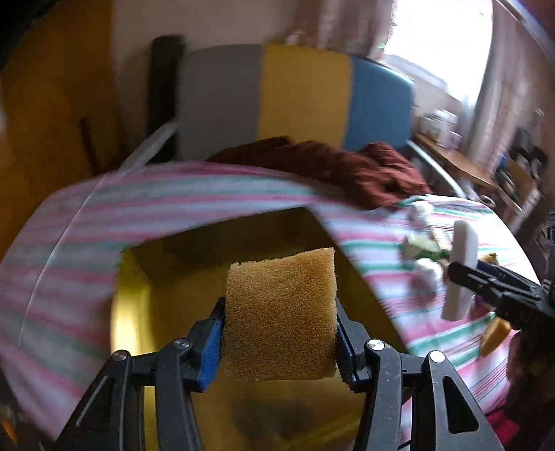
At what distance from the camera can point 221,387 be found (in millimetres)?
174

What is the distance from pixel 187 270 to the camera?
27.9 cm

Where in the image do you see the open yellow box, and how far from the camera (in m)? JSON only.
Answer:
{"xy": [137, 301], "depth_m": 0.225}

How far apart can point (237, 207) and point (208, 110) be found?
0.66 metres

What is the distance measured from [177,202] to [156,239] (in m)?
0.15

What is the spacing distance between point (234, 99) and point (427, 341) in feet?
3.20

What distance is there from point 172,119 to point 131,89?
0.48 m

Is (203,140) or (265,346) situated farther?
(203,140)

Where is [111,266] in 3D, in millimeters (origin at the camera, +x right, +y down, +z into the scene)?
(-263, 58, 267)

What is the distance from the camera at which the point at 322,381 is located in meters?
0.19

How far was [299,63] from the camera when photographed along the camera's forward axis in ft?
2.39

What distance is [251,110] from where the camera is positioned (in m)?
0.82

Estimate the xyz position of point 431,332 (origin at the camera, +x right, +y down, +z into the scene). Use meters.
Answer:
(0.225, 0.148, 0.228)

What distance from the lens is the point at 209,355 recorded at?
6.8 cm

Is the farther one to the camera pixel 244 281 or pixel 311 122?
pixel 311 122

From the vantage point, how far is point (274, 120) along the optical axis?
850 mm

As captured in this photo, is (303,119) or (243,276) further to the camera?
(303,119)

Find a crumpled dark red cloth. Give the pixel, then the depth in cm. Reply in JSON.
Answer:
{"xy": [349, 167], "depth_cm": 42.1}

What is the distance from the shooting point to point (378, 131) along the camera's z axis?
0.90 meters
